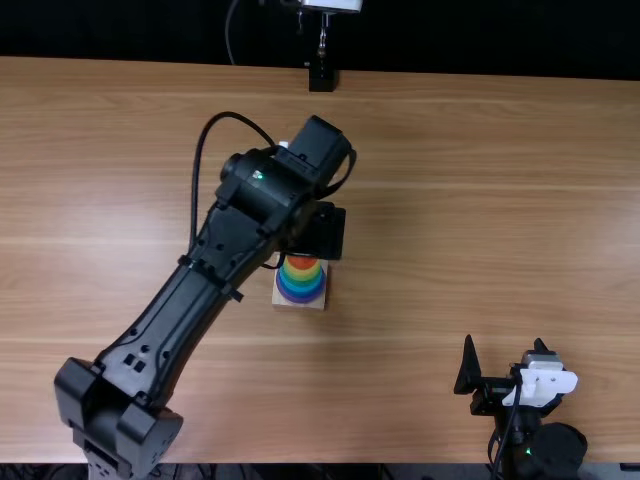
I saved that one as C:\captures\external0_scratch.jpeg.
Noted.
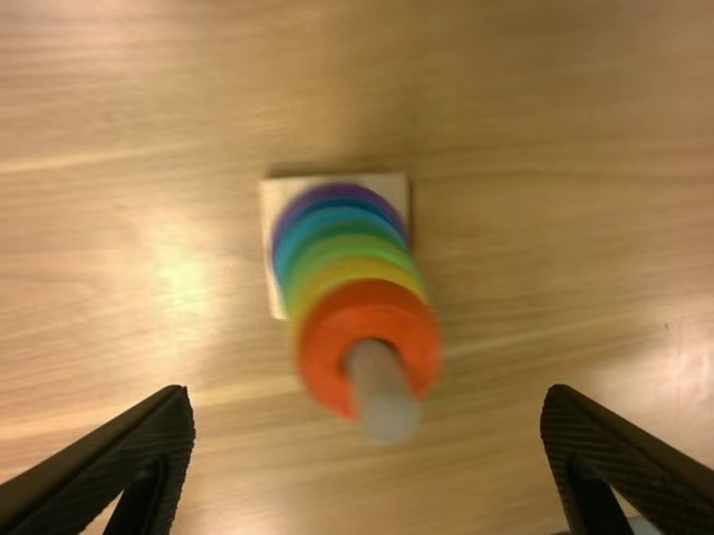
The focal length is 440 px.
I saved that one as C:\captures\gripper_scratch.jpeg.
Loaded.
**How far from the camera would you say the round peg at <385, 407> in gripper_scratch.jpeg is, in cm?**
10.0

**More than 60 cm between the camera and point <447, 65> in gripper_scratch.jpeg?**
no

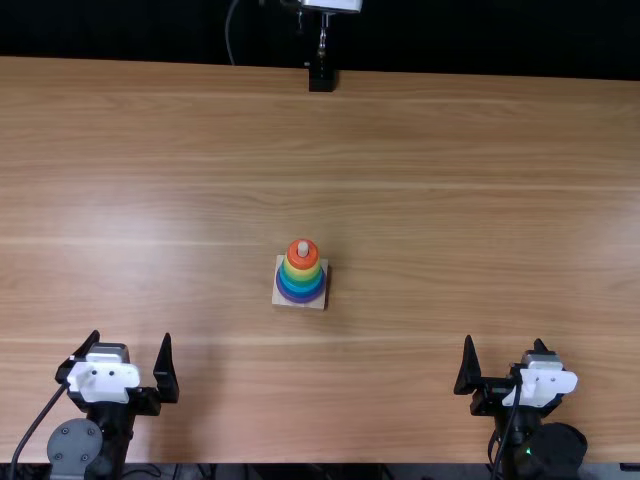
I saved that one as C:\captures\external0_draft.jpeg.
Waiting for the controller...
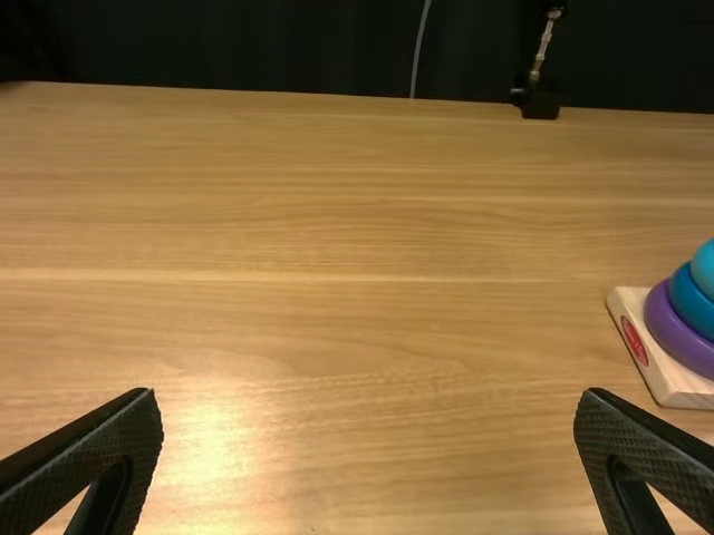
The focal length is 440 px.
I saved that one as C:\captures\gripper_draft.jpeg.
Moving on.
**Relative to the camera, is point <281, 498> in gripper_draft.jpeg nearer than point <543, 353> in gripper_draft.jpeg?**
yes

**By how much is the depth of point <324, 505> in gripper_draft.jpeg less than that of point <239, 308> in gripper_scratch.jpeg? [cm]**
8.1

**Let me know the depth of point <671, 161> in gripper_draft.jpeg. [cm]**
49.7

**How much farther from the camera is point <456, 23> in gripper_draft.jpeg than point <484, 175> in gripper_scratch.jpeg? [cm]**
26.7

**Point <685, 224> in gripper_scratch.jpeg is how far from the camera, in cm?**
30.3

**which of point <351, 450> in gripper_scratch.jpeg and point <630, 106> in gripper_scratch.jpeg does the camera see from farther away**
point <351, 450> in gripper_scratch.jpeg

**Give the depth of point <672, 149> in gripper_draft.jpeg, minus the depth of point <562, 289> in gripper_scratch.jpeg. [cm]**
21.5

